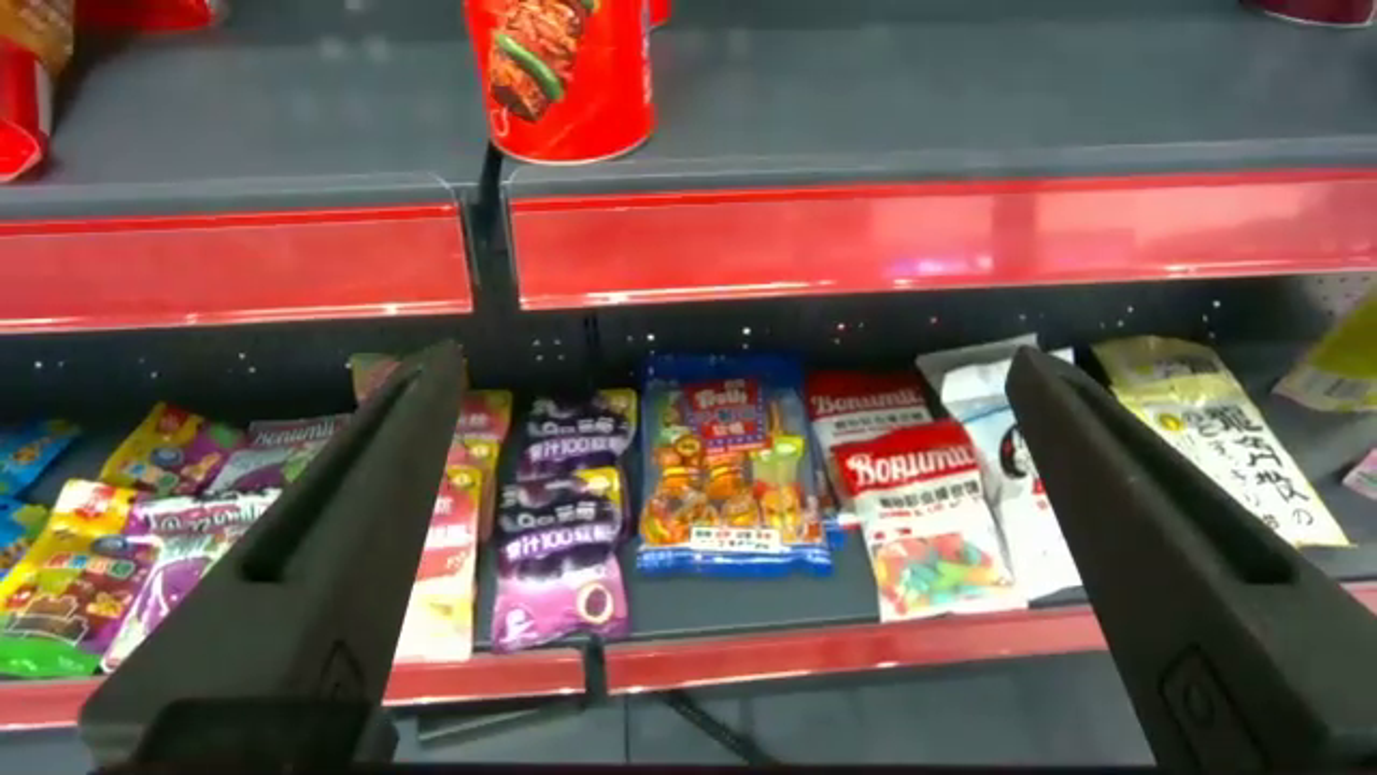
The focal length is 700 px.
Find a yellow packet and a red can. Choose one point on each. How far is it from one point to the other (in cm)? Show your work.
Yellow packet: at (1173, 384), depth ≈ 69.6 cm
Red can: at (562, 50), depth ≈ 22.7 cm
Gap across the image ≈ 53.7 cm
Depth gap = 69.6 - 22.7 = 46.9 cm
Distance = sqrt(gap across the image^2 + depth gap^2) = sqrt(53.7^2 + 46.9^2) = 71.3 cm
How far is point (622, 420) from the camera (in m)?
0.665
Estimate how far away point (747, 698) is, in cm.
90.1
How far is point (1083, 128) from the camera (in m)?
0.272
